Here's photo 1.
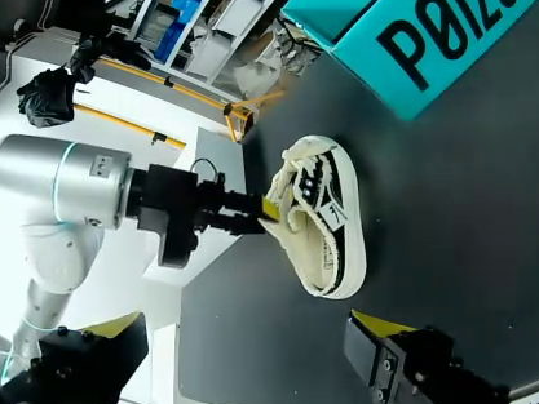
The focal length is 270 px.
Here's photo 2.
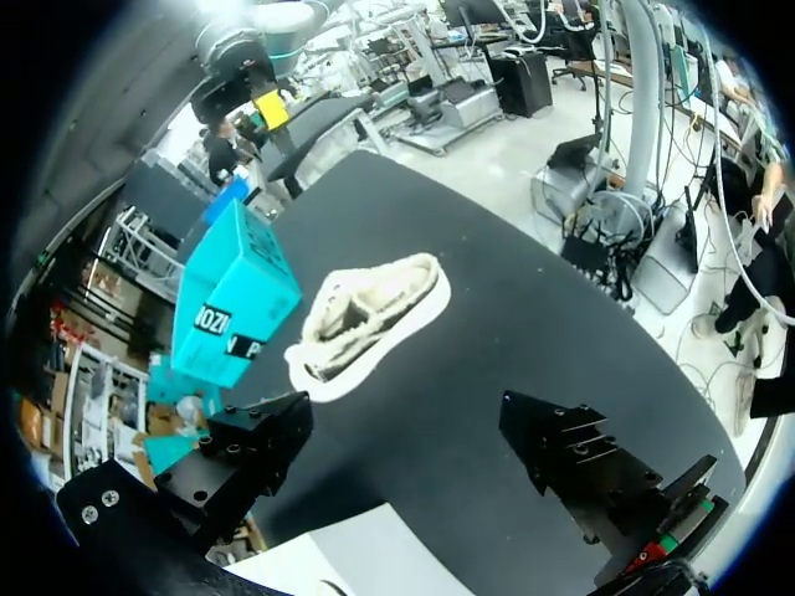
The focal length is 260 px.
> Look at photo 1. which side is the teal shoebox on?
right
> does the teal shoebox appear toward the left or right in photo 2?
left
